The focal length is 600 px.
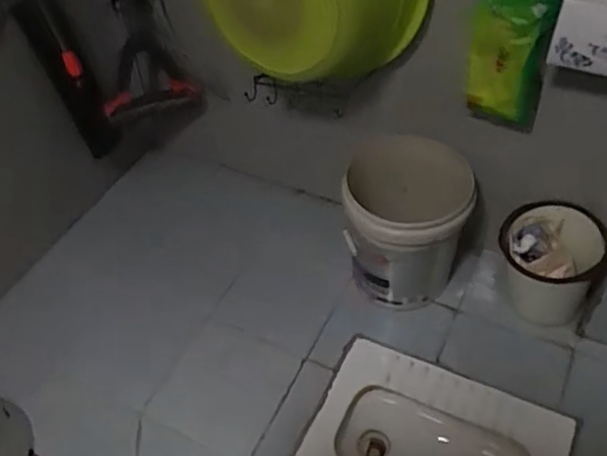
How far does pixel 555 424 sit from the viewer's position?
138.2 centimetres

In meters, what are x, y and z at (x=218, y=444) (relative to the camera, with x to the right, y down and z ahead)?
(-0.200, 0.507, 1.414)

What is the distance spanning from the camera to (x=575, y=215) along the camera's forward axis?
1453mm

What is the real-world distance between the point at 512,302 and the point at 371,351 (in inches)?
16.64

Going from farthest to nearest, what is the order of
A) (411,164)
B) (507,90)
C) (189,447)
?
(411,164) > (189,447) > (507,90)

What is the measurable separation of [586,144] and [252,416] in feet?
3.334

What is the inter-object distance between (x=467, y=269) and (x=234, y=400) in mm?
748

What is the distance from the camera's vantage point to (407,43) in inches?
55.81

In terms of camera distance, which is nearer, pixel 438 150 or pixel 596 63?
pixel 596 63

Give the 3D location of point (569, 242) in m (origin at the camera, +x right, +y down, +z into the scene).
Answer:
(0.662, 0.037, 1.466)

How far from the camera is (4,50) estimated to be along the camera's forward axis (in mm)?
1430

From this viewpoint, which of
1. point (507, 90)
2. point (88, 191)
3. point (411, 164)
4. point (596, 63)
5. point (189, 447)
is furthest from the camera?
point (88, 191)

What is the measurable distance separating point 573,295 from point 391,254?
0.489m

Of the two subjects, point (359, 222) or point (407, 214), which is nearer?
point (359, 222)

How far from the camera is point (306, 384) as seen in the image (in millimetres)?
1522

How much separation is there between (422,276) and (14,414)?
1.229 metres

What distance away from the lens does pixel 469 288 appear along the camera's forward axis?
1734 mm

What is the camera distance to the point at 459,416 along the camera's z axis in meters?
1.450

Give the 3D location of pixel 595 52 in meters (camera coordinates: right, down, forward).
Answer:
(0.530, -0.319, 1.070)

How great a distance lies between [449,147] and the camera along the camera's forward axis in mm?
1490

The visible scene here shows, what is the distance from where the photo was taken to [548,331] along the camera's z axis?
157.4 cm

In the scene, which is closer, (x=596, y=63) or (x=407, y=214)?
(x=596, y=63)

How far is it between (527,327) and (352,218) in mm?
590
